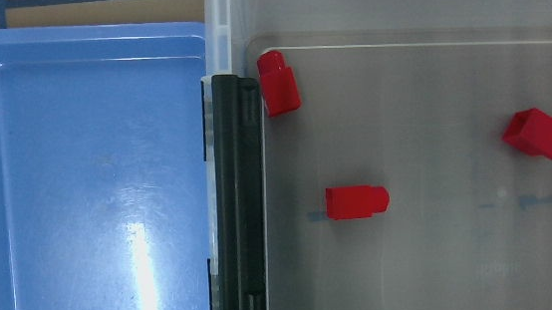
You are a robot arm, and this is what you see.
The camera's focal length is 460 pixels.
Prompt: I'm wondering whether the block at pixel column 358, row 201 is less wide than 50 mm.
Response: Yep

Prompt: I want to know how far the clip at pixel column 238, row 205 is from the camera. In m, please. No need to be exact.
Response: 0.31

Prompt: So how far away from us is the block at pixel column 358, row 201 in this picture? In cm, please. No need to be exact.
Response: 45

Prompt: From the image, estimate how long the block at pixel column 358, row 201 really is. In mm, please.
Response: 62

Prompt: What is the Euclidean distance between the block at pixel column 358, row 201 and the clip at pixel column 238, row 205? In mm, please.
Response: 180

